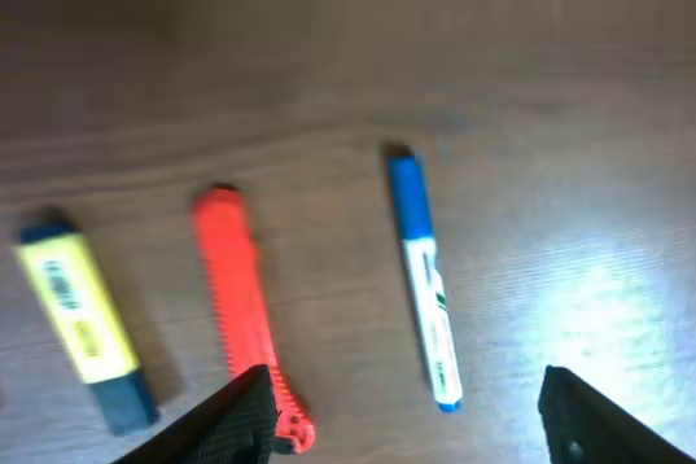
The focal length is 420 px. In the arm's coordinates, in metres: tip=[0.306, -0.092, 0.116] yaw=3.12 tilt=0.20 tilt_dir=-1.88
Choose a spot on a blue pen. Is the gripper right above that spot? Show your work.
Blue pen: at (405, 166)
Where the gripper would land: (398, 242)
Error right in the image: about 0.003 m
Error up in the image: about 0.039 m
Image right, in the arm's axes = (cos(yaw), sin(yaw)) = (cos(3.12), sin(3.12)) = (-1.000, 0.022)
Image up, in the arm's axes = (-sin(yaw), cos(yaw)) = (-0.022, -1.000)
Move = error right * image right + error up * image up = 0.003 * (-1.000, 0.022) + 0.039 * (-0.022, -1.000) = (-0.004, -0.039) m
Goal = tip + move = (0.306, -0.092) + (-0.004, -0.039) = (0.302, -0.131) m
Length of the move = sqrt((-0.004)^2 + (-0.039)^2) = 0.039 m
Lined up (within 0.02 m)? 0.039 >= 0.02, so no
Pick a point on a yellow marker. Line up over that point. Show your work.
Yellow marker: at (53, 252)
Where the gripper would land: (398, 242)
Error right in the image: about -0.162 m
Error up in the image: about 0.000 m
Image right, in the arm's axes = (cos(yaw), sin(yaw)) = (cos(3.12), sin(3.12)) = (-1.000, 0.022)
Image up, in the arm's axes = (-sin(yaw), cos(yaw)) = (-0.022, -1.000)
Move = error right * image right + error up * image up = -0.162 * (-1.000, 0.022) + 0.000 * (-0.022, -1.000) = (0.162, -0.004) m
Goal = tip + move = (0.306, -0.092) + (0.162, -0.004) = (0.468, -0.096) m
Length of the move = sqrt(0.162^2 + (-0.004)^2) = 0.162 m
Lined up already (within 0.02 m)? 0.162 >= 0.02, so no
